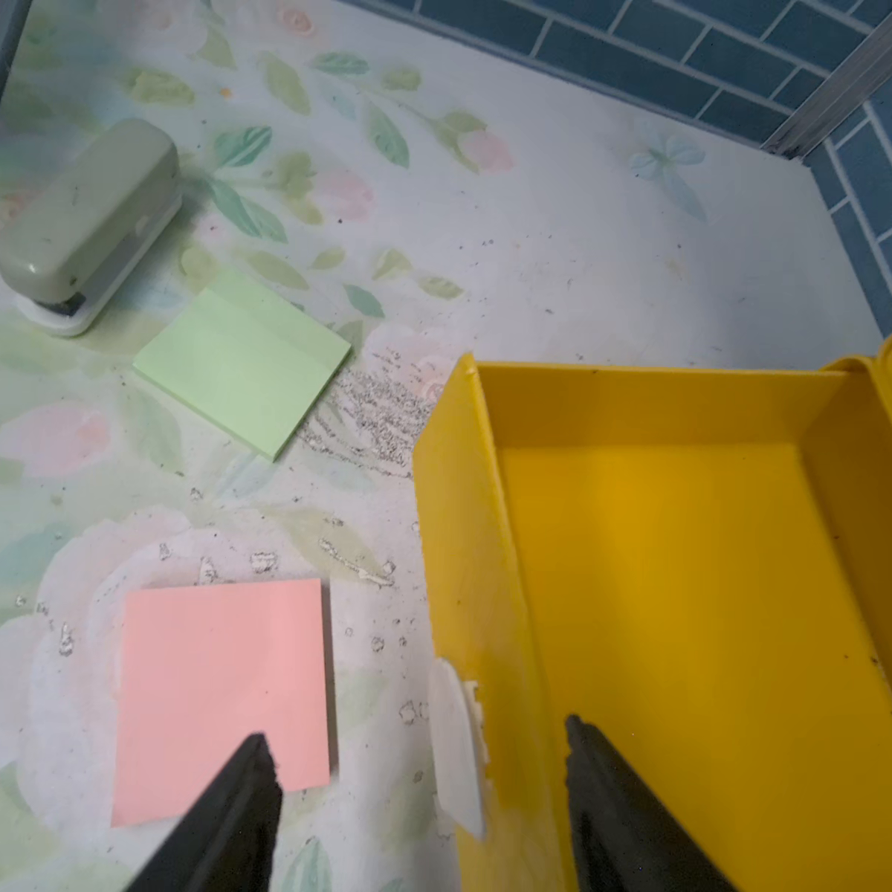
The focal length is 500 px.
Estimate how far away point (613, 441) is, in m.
0.19
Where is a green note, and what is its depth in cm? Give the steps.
Pixel: (246, 360)
Edge pixels: (180, 315), (312, 403)
Apparent span = √((312 − 180)² + (403 − 315)²) = 159 px
Actual span ≈ 7.8 cm
Depth = focal length × actual span ÷ apparent span = 500 × 7.8 ÷ 159 = 24.5 cm
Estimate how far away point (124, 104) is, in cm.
29.4
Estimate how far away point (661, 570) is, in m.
0.18
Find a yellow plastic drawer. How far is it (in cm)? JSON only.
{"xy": [746, 565], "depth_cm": 19.2}
